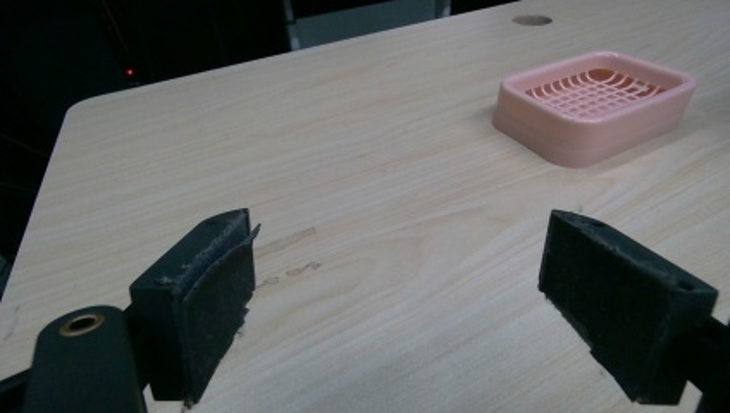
Prompt: What's nearer the camera in this picture, pixel column 276, row 116 or the soap dish located at column 594, row 104? Answer in JSON.
Response: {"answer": "soap dish located at column 594, row 104"}

Prompt: Judge whether pixel column 572, row 365 lies more than 30 centimetres away from the camera. Answer in JSON.
Response: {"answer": false}

Prompt: How far away does pixel column 696, row 128 sit from the point where this was shot (cm)? Round it. Answer in JSON.
Response: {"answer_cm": 27}

Prompt: From where this photo was taken, how far away is pixel column 324, row 18 (cm)? Round it. Answer in JSON.
Response: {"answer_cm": 144}

Prompt: I want to know how far pixel column 179, row 210 is from the camera. Measure in cm. Round it. Answer in JSON.
Response: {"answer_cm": 25}

Prompt: Can you tell how far pixel column 135, row 38 is from the camera (cm)? Round it. Answer in JSON.
Response: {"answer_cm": 119}

Prompt: Pixel column 352, row 272: more than 50 centimetres from the lens or not? Answer in JSON.
Response: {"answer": false}

